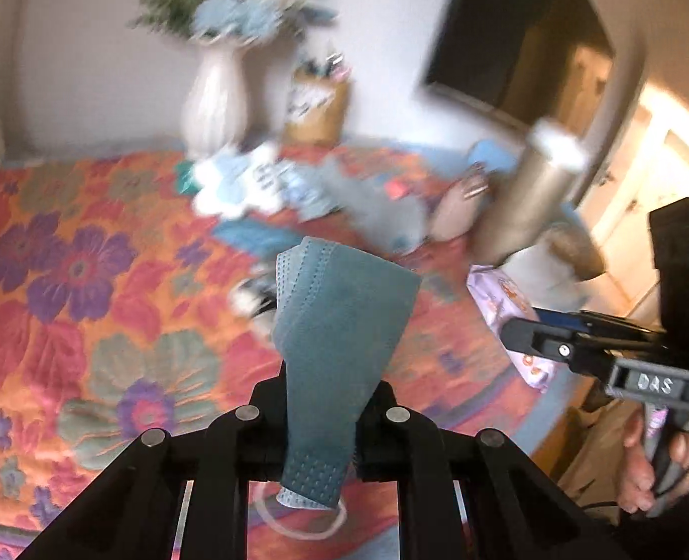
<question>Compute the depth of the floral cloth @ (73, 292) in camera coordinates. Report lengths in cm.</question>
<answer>17.4</answer>
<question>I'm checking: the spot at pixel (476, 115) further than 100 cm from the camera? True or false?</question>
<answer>False.</answer>
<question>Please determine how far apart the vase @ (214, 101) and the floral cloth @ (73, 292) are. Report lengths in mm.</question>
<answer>260</answer>
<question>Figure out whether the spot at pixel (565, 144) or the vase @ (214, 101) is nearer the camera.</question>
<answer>spot at pixel (565, 144)</answer>
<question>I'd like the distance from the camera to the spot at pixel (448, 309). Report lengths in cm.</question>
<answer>29.0</answer>
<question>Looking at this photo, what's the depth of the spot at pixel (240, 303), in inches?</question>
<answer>8.0</answer>
